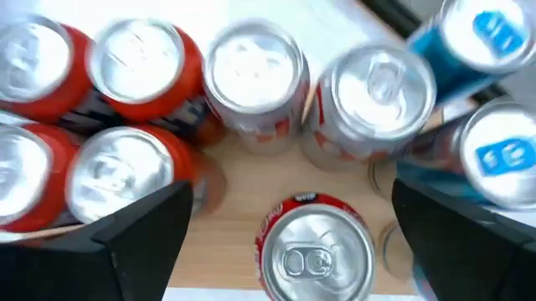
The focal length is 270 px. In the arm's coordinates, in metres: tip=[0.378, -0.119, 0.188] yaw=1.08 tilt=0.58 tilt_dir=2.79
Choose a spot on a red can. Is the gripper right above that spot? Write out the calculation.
Red can: pixel (311, 249)
Where the gripper would land: (292, 198)
Offset right in the image ≈ 0.010 m
Offset up in the image ≈ -0.024 m
Image right, in the arm's axes = (cos(yaw), sin(yaw)) = (cos(1.08), sin(1.08)) = (0.471, 0.882)
Image up, in the arm's axes = (-sin(yaw), cos(yaw)) = (-0.882, 0.471)
Move = offset right * image right + offset up * image up = 0.010 * (0.471, 0.882) + (-0.024) * (-0.882, 0.471) = (0.026, -0.002) m
New position = tip + move = (0.378, -0.119) + (0.026, -0.002) = (0.404, -0.121) m
Distance to move = sqrt(0.026^2 + (-0.002)^2) = 0.026 m
Lined up (within 0.02 m)? 0.026 >= 0.02, so no
